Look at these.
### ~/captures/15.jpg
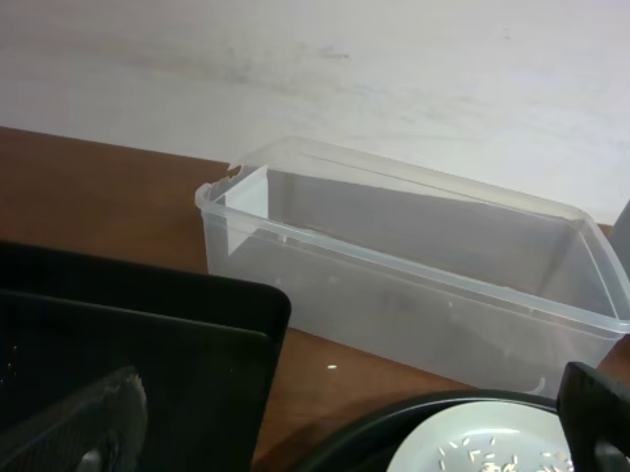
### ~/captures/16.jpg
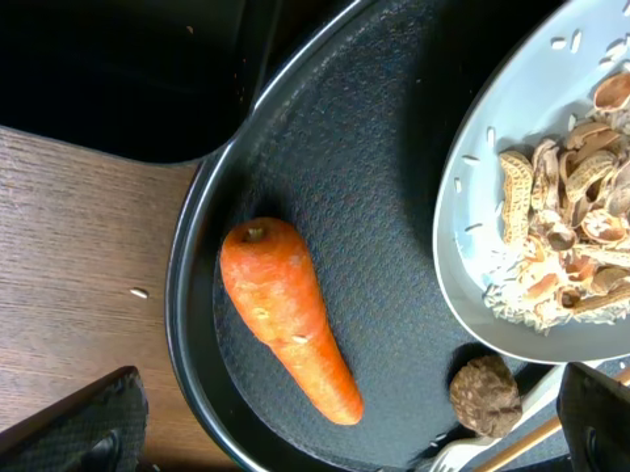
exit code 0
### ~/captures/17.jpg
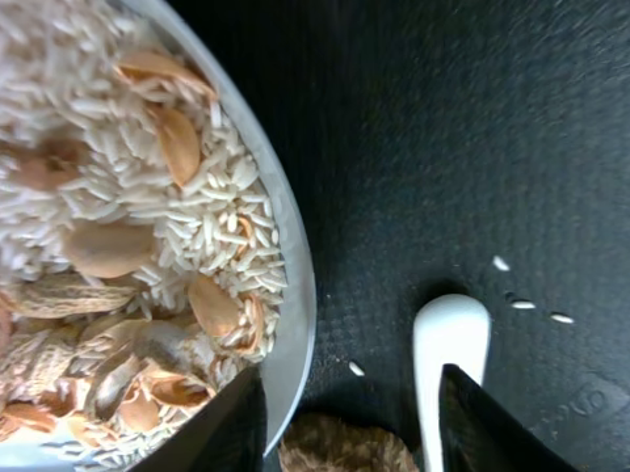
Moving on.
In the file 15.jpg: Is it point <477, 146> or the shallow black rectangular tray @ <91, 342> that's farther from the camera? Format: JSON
{"result": "point <477, 146>"}
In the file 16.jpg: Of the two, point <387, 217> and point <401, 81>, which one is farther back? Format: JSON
{"result": "point <387, 217>"}
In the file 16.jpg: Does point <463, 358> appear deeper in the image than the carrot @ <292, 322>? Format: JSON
{"result": true}
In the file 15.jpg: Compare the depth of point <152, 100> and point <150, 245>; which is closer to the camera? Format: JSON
{"result": "point <150, 245>"}
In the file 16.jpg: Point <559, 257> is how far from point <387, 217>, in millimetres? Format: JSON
{"result_mm": 78}
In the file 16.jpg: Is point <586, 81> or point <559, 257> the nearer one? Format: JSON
{"result": "point <586, 81>"}
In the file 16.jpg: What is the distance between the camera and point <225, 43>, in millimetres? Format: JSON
{"result_mm": 137}
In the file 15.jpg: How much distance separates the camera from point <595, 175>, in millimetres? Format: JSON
{"result_mm": 577}
